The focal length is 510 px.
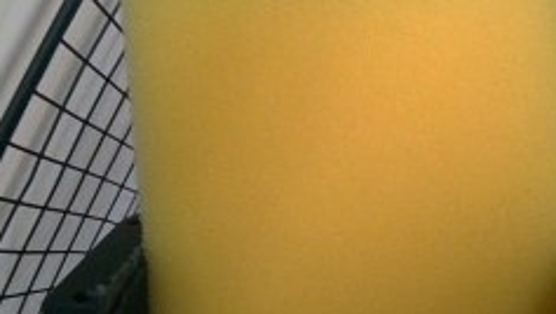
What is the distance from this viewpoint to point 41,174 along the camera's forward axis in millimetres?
189

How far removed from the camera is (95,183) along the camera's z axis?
7.35 inches

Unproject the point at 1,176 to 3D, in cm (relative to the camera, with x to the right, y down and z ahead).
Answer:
(-10.0, 0.8, 19.1)

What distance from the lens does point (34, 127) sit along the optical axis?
0.193m

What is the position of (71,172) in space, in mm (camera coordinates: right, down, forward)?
(-74, 6, 188)

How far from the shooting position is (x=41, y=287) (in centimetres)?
17.9

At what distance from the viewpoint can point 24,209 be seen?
0.613 feet

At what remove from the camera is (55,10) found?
202 millimetres

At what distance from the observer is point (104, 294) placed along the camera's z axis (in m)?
0.068

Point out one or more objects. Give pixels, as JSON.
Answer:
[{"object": "yellow sponge", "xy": [360, 216]}]

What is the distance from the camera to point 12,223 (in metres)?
0.186
